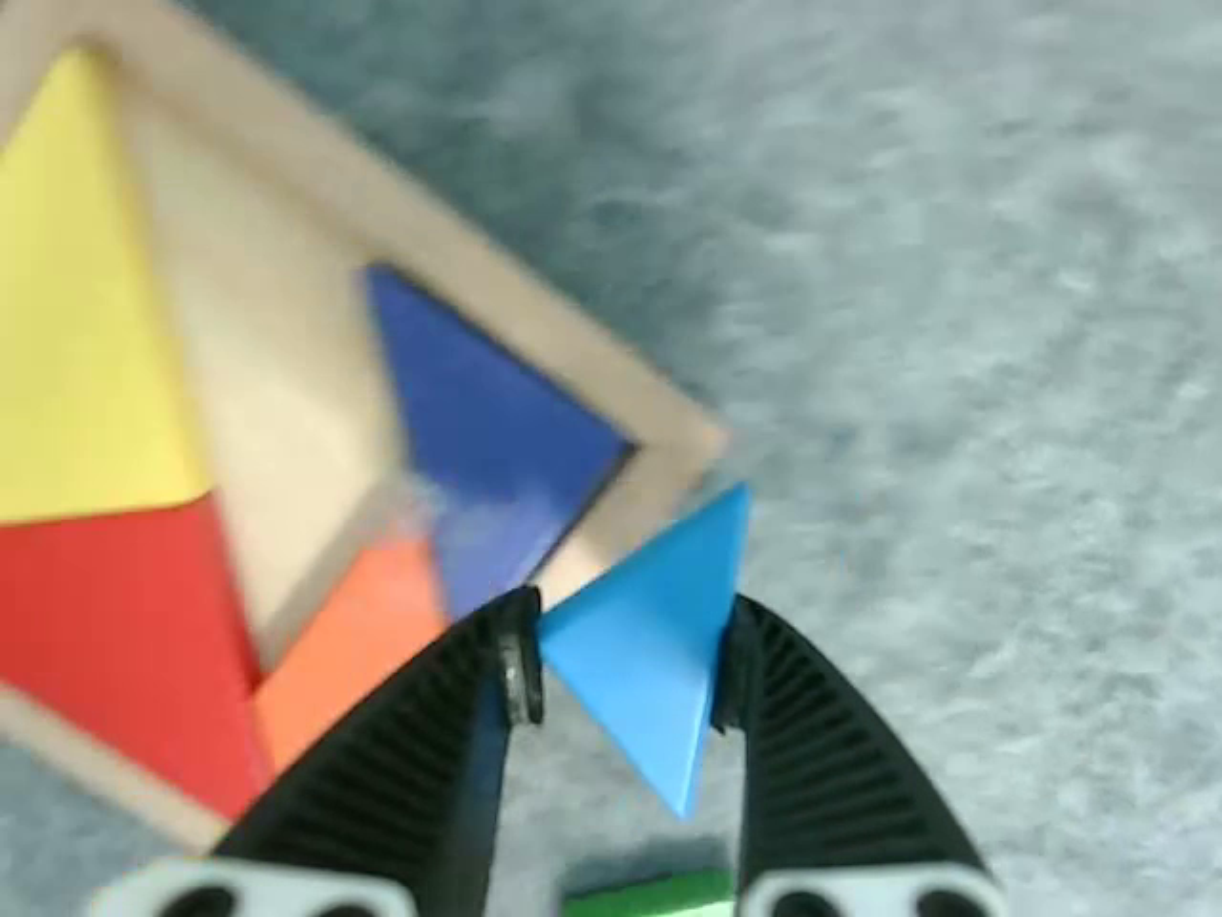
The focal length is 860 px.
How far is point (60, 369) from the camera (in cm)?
13.3
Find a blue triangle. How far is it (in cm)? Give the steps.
Pixel: (634, 640)
Edges: (543, 617), (717, 652)
Size in pixels = √((717 − 543)² + (652 − 617)²) = 177 px
Actual size ≈ 2.3 cm
Depth = focal length × actual size ÷ size in pixels = 860 × 2.3 ÷ 177 = 11.2 cm
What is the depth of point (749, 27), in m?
0.133
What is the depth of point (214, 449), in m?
0.143
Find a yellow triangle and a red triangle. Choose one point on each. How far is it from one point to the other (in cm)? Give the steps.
Yellow triangle: at (100, 438), depth ≈ 13.5 cm
Red triangle: at (121, 612), depth ≈ 14.2 cm
Difference in the image plane ≈ 2.8 cm
Depth difference = 14.2 − 13.5 = 0.7 cm
Distance = √(difference in the image plane² + depth difference²) = √(2.8² + 0.7²) = 2.9 cm
